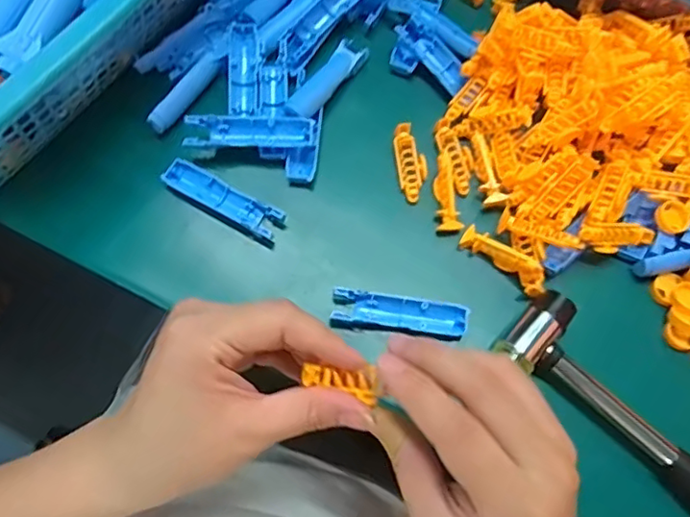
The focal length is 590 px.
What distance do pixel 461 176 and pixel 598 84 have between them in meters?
0.094

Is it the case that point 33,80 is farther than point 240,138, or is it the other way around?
point 240,138

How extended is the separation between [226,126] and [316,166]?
0.061 metres

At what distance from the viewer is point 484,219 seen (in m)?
0.379

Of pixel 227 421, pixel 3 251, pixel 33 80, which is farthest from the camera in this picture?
pixel 3 251

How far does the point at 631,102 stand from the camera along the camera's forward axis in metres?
0.347

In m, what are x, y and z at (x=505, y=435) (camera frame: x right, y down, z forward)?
(0.064, 0.070, 0.236)

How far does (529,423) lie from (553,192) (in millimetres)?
164

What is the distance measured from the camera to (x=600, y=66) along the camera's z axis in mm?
350

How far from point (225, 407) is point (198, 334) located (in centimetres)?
3.4

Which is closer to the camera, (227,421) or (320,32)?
(227,421)

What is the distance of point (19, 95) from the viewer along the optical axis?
29.1 cm

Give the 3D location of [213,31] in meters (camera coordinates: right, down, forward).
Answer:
(-0.088, -0.152, 0.398)

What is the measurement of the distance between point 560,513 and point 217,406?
0.471ft

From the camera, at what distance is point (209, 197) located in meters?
0.369

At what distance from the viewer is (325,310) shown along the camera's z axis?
35.6 cm

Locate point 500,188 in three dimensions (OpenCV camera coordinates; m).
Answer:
(0.096, -0.043, 0.367)

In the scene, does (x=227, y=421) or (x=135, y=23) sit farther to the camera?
(x=135, y=23)

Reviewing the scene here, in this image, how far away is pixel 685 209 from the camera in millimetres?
356

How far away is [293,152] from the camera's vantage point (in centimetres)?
37.5

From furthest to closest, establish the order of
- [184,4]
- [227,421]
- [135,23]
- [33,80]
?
1. [184,4]
2. [135,23]
3. [33,80]
4. [227,421]

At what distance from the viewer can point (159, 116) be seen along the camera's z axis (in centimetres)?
37.3

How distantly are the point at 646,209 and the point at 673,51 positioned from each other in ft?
0.315
